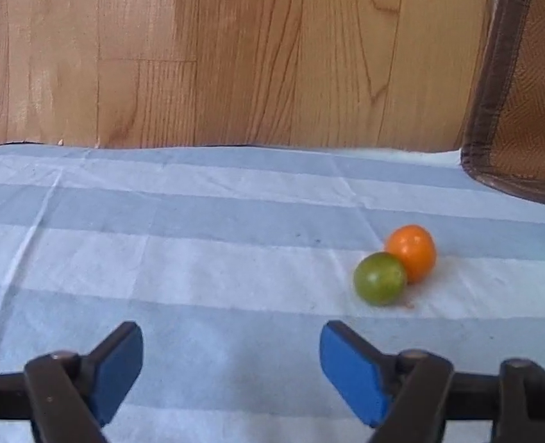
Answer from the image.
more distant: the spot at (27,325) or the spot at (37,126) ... the spot at (37,126)
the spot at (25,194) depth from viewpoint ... 0.304 metres
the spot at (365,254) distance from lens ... 0.287 metres
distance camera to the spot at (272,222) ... 0.308 metres
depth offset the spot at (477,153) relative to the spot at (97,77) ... 0.072 metres
